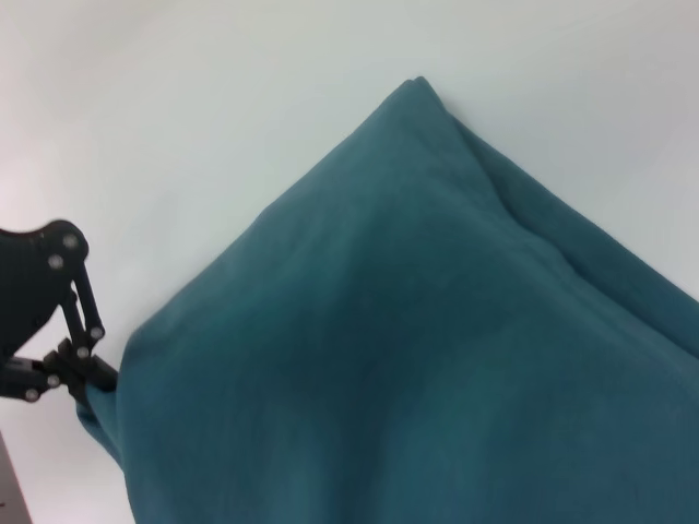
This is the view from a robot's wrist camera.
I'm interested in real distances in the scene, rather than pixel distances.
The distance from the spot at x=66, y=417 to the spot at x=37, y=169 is 17.5 centimeters.
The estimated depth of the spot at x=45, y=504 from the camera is 36.0 centimeters.
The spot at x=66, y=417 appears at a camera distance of 37.6 centimeters.
